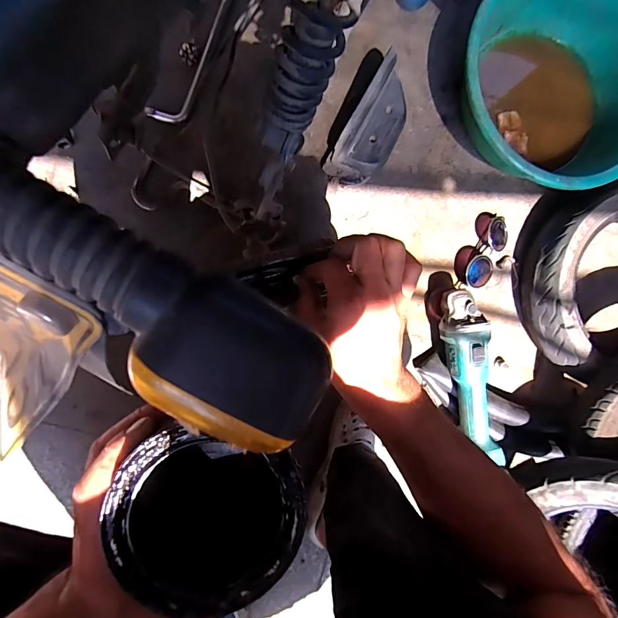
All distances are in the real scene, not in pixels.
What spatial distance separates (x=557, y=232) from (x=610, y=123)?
0.24 metres

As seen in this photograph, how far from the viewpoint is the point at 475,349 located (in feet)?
1.91

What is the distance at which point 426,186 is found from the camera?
66.4 cm

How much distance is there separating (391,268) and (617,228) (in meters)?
0.69

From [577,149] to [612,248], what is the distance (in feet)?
0.67

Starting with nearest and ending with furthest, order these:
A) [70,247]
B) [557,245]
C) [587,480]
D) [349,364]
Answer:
[70,247] → [349,364] → [587,480] → [557,245]

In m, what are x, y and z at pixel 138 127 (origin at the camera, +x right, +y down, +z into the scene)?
(-0.201, -0.215, 0.436)

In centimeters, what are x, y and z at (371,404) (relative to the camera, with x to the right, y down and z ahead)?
(5.3, 8.1, 31.3)

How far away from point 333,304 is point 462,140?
546 millimetres

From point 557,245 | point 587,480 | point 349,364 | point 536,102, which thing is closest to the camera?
point 349,364

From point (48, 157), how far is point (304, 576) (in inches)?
31.95

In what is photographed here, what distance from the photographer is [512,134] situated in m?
0.68

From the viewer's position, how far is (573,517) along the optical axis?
0.69m

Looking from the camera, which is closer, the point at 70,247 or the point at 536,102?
the point at 70,247

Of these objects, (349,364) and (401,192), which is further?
(401,192)

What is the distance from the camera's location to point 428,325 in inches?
26.33

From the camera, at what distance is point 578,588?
296 mm

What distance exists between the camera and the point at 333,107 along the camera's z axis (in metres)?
0.64

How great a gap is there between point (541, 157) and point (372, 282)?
25.13 inches

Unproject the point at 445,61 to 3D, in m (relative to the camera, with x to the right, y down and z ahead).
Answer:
(0.244, -0.443, 0.658)

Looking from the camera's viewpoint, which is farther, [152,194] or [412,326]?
[412,326]

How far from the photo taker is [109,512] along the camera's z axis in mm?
193

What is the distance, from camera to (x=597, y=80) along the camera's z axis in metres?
0.67
